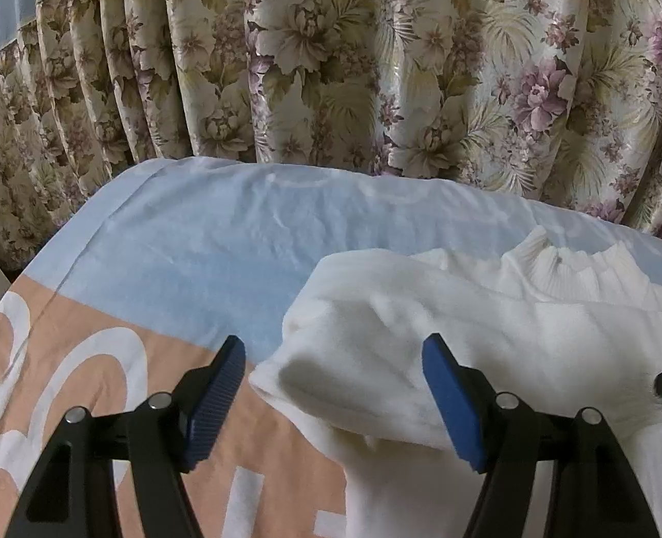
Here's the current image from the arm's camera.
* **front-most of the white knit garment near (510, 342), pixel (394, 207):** The white knit garment near (510, 342)
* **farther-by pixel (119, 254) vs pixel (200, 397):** 167 mm
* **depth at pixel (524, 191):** 431 mm
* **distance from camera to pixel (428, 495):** 122 mm
